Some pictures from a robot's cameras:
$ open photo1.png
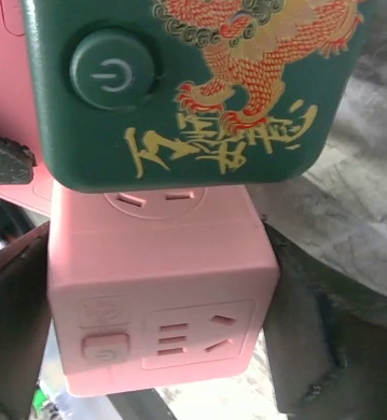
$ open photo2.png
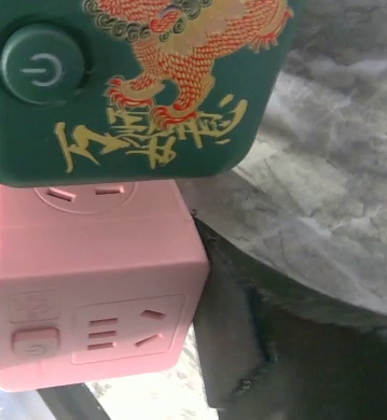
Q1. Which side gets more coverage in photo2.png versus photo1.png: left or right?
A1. right

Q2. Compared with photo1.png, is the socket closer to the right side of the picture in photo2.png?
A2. no

